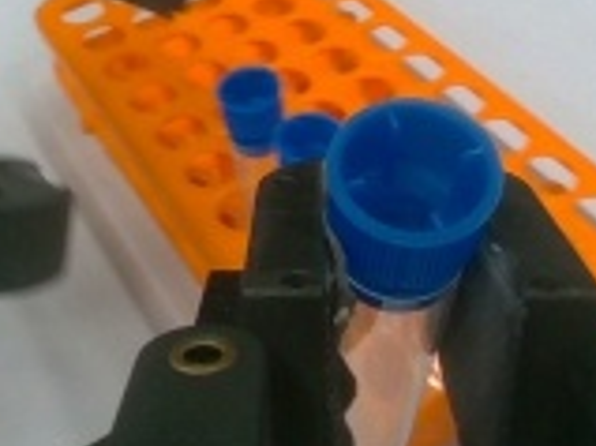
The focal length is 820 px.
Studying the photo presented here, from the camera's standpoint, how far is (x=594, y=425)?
0.07 m

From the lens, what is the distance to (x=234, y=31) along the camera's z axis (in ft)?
1.09

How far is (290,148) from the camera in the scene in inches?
7.22

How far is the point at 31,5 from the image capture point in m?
0.42

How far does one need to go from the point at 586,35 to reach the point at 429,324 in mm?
339

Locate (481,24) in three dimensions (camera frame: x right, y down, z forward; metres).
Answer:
(0.090, -0.098, 0.396)

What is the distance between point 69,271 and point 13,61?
0.451 feet

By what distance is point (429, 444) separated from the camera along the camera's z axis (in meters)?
0.24

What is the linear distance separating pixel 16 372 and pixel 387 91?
0.543 feet

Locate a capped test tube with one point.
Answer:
[410, 230]

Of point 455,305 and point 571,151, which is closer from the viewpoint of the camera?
point 455,305

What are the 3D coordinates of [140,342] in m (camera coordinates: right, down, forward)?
(-0.055, 0.042, 0.289)

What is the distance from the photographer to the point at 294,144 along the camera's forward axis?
0.18m

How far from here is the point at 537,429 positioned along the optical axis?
0.08m

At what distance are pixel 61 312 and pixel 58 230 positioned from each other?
17.9 cm

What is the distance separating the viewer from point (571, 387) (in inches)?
2.94
